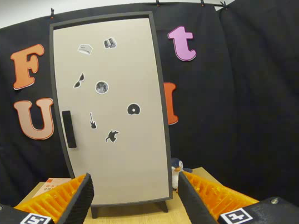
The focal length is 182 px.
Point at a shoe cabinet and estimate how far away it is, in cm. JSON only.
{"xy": [112, 109], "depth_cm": 59.1}
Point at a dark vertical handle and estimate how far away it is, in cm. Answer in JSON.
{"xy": [69, 129], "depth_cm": 57.0}
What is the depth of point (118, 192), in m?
0.612
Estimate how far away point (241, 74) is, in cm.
113.4
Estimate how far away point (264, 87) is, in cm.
95.2
